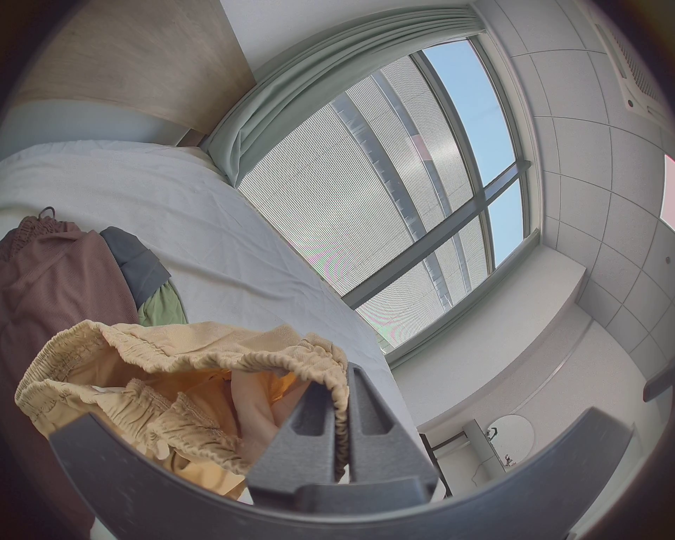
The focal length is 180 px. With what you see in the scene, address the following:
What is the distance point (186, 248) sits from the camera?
1.224ft

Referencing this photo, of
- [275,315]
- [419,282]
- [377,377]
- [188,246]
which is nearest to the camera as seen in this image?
[188,246]

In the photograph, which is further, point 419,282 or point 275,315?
point 419,282

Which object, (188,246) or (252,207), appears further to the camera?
(252,207)

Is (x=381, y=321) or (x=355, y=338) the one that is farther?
(x=381, y=321)

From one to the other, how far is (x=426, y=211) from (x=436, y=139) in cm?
59.6

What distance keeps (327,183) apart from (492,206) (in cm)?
173.9

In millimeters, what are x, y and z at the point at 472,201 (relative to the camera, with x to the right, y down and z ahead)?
(1310, -666, 1447)

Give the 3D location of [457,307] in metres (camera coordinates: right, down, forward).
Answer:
(1.384, 0.418, 1.835)

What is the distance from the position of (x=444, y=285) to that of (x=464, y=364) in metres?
0.889

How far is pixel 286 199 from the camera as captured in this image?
43.46 inches

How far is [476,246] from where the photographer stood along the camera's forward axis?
171.3 centimetres

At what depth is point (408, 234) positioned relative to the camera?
1.494 metres

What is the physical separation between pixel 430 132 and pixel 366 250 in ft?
3.522

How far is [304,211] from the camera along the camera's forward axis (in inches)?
46.27

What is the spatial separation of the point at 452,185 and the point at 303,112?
52.54 inches

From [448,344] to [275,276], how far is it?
6.657 ft

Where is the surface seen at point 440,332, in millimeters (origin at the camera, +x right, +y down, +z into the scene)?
(1202, 717, 1882)

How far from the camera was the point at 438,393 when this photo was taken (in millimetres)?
1526

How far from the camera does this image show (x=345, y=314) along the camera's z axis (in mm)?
1271

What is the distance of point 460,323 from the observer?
1.842 metres

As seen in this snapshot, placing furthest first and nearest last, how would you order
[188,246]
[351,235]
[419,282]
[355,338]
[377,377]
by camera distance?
1. [419,282]
2. [351,235]
3. [355,338]
4. [377,377]
5. [188,246]

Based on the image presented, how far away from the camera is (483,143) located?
1.197 m
